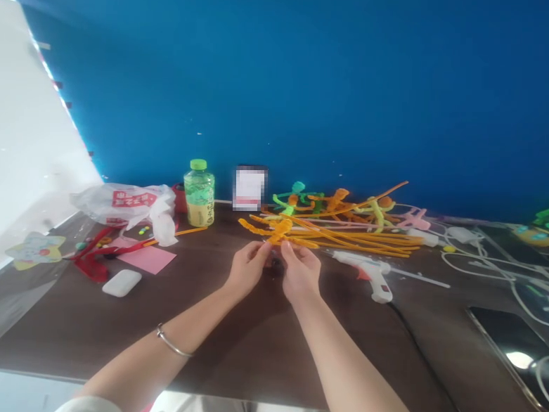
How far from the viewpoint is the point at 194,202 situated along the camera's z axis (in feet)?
1.471

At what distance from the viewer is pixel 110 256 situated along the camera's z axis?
389mm

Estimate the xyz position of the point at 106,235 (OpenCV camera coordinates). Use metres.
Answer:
(-0.371, 0.086, 0.434)

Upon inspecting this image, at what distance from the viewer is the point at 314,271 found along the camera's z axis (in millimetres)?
362

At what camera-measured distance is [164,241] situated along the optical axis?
39.5 centimetres

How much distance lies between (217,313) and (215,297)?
0.025 m

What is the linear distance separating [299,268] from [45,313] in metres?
0.390

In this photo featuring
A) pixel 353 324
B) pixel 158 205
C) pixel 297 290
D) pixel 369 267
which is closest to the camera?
pixel 297 290

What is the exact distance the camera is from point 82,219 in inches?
15.91

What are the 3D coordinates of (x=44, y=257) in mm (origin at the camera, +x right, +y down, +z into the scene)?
(-404, 122, 326)

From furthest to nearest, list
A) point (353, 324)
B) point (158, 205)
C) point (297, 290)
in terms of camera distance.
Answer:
1. point (158, 205)
2. point (353, 324)
3. point (297, 290)

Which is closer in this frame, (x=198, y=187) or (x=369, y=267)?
(x=198, y=187)

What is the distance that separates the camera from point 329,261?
0.483 metres

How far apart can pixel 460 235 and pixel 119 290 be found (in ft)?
2.517

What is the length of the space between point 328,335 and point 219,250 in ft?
0.825

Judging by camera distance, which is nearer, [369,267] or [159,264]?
[159,264]

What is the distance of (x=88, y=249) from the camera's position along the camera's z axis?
38.5 cm

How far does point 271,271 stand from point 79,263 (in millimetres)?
355

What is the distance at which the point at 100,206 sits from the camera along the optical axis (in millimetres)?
440

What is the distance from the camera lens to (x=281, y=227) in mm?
379

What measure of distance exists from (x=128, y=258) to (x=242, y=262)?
23.8 centimetres

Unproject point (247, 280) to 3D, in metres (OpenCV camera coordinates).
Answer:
(-0.042, 0.148, 0.333)
